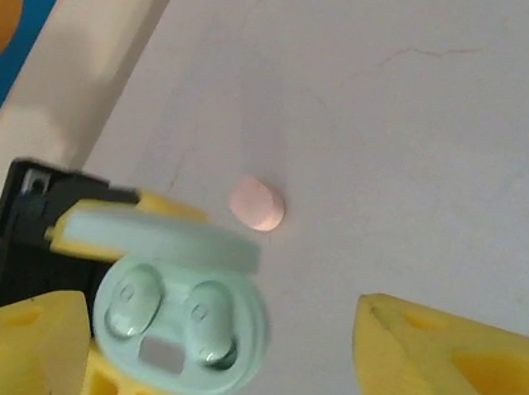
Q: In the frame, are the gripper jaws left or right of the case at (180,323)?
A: Right.
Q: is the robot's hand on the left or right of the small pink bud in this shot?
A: Left.
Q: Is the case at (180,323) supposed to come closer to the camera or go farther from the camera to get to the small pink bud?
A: Farther.
